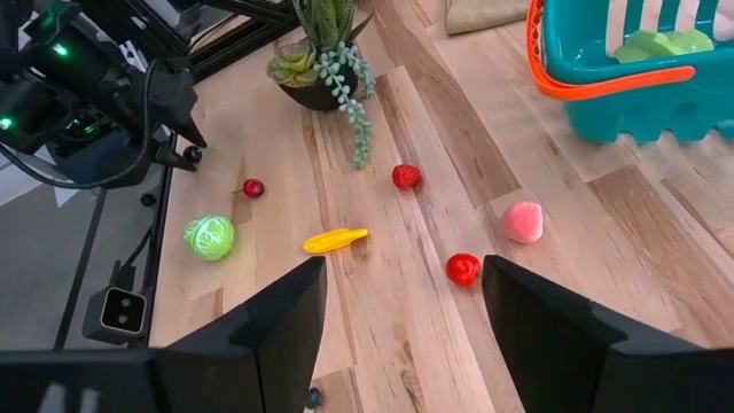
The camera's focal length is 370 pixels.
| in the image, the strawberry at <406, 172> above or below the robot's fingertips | above |
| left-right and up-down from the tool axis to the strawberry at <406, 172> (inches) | right by 0.7, down by 1.4 |
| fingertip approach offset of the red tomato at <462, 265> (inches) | 6.0 |
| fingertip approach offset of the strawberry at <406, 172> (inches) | 9.5 |
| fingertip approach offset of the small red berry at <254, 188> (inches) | 12.1 |
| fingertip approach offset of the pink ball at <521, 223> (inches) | 6.2 |
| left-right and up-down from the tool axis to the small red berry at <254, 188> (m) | left by 0.148, down by 0.073 |
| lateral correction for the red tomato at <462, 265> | right |
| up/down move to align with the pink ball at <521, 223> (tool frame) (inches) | down by 2.0 |
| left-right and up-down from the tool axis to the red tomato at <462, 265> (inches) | right by 2.2, down by 3.3 |
